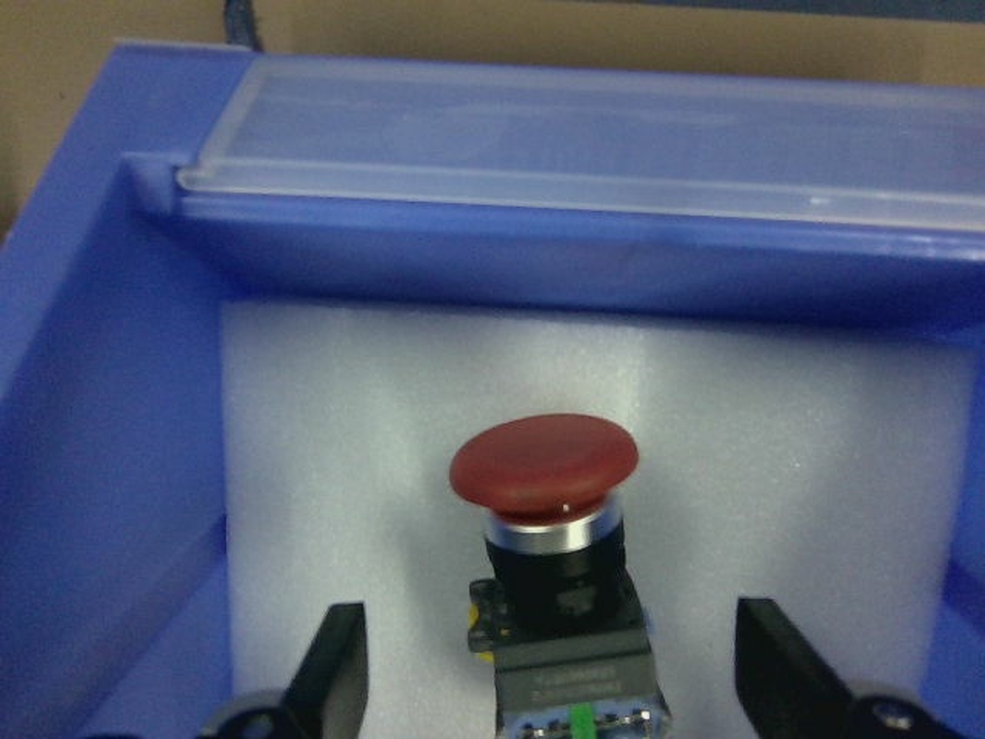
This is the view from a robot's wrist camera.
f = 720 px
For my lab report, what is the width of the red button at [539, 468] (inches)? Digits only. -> 1.5
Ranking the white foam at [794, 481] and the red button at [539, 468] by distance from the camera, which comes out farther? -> white foam
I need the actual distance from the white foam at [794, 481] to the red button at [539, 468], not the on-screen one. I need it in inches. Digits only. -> 2.6
